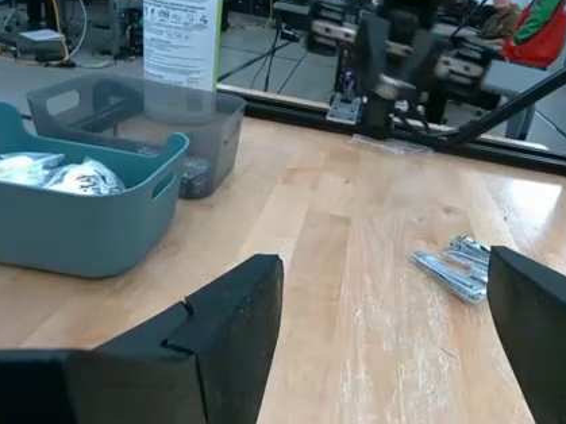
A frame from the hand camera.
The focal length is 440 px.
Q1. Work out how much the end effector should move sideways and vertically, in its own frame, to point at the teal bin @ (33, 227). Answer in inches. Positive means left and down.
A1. (8.7, 2.8)

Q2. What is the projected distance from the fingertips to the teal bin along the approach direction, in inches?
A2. 6.7

